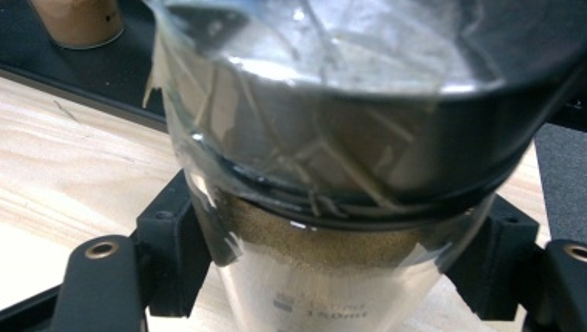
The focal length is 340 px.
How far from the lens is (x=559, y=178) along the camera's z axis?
1.237m

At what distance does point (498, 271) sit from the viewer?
0.250 ft

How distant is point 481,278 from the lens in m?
0.079

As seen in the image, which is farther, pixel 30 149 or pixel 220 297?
pixel 30 149

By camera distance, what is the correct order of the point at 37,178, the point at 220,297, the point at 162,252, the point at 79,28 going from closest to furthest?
the point at 162,252 < the point at 220,297 < the point at 37,178 < the point at 79,28

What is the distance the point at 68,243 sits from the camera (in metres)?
0.221

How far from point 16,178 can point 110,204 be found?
0.076 metres

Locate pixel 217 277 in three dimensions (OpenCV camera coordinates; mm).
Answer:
(-50, 73, 219)

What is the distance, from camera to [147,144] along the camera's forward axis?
0.275 metres

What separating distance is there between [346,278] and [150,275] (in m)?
0.042

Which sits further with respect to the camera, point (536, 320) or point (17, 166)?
point (17, 166)

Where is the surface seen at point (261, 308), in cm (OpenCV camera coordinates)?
(-0.8, 3.5, 8.3)

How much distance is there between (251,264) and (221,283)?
0.522 ft

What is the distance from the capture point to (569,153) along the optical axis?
4.312ft

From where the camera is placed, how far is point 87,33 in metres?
0.304

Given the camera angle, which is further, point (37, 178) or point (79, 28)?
point (79, 28)

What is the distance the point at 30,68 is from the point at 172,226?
1.028 ft

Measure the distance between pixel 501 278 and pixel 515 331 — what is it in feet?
0.622

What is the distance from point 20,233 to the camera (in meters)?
0.222

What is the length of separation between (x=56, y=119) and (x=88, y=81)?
4.2cm

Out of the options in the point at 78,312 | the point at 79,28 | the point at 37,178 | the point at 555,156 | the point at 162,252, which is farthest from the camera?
the point at 555,156

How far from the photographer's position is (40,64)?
0.292 metres

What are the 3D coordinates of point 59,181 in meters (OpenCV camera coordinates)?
(-0.175, 0.012, 0.247)
